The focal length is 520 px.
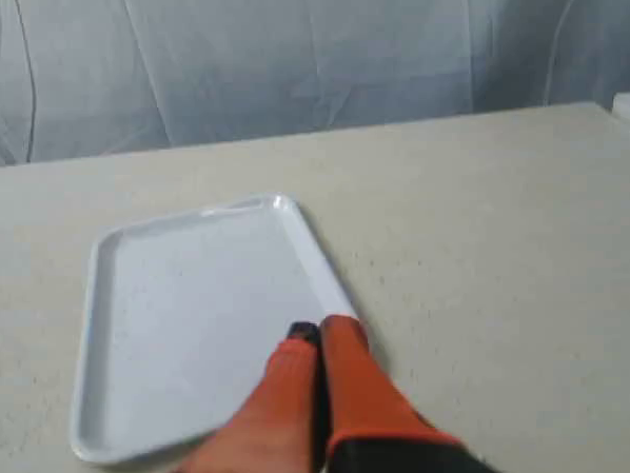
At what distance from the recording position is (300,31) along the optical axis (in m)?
0.719

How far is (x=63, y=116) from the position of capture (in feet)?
2.628

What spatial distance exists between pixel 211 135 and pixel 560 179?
51.2 cm

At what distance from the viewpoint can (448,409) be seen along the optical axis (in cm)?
32.6

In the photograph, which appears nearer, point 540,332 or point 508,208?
point 540,332

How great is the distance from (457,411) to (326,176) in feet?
1.064

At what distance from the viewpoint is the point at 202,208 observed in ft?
1.754

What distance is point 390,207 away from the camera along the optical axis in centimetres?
52.0

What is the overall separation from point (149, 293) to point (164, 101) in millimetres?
434

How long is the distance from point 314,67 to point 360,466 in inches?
28.98

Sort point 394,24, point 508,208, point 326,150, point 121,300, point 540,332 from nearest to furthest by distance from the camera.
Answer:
point 540,332 < point 121,300 < point 508,208 < point 326,150 < point 394,24

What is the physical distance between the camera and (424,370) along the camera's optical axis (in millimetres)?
352

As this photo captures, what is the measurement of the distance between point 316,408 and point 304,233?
38.7 cm

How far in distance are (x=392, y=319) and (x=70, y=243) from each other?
331 millimetres

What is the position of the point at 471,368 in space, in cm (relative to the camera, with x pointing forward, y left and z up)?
(34.9, -10.4, -8.7)

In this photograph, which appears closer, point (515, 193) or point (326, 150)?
point (515, 193)

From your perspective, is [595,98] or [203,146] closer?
[203,146]

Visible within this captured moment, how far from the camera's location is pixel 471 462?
0.219ft

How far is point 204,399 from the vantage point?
34.8 centimetres

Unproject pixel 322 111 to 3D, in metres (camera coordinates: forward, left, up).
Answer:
(0.788, -0.012, 0.192)

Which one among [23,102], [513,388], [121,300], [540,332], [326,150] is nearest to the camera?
[513,388]

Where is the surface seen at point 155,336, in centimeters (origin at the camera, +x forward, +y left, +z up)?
(39.8, 12.1, -7.6)

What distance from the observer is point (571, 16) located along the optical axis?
0.706 meters
